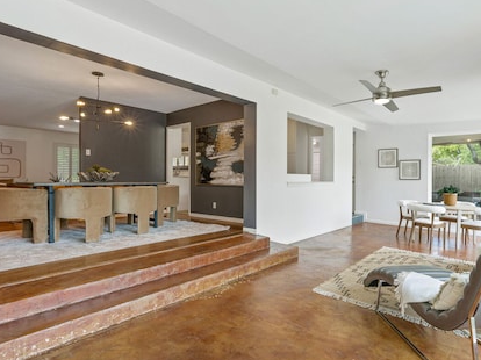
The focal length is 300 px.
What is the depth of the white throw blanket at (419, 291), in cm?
209.5
